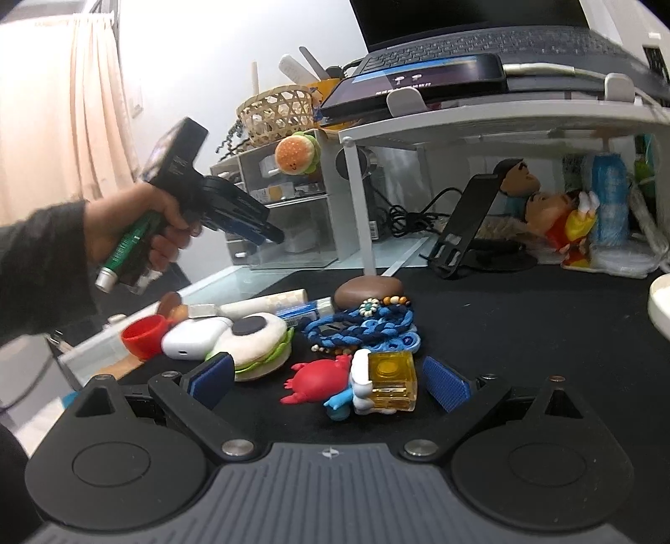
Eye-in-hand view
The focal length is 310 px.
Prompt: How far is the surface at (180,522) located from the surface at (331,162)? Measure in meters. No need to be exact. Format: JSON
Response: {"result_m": 0.42}

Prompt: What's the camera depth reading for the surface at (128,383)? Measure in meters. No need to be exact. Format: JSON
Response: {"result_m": 0.20}

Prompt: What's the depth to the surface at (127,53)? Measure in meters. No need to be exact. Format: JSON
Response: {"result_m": 0.71}

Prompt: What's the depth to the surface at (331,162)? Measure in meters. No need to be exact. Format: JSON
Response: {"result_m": 0.40}

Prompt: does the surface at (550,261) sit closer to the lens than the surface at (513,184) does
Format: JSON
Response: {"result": true}

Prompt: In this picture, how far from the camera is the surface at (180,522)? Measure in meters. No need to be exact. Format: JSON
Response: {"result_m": 0.03}

